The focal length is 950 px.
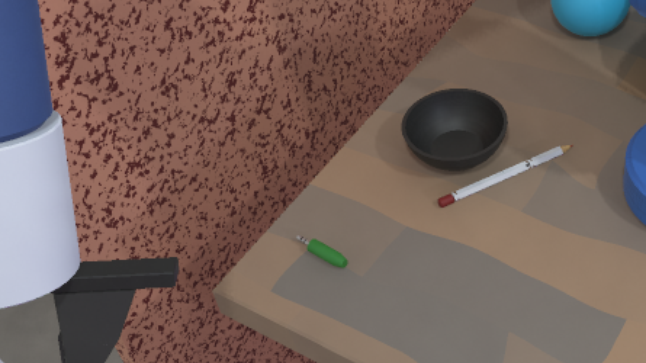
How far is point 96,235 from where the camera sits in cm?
77.1

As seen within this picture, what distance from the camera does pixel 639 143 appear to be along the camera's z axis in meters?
0.651

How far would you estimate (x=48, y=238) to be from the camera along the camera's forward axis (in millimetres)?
329

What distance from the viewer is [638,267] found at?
62.1 centimetres

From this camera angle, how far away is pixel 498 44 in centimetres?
80.8

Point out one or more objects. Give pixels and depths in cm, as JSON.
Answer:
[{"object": "pencil", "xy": [501, 176], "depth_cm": 69.1}, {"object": "bowl", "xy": [455, 128], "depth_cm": 73.6}]

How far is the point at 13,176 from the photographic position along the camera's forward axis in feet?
1.027
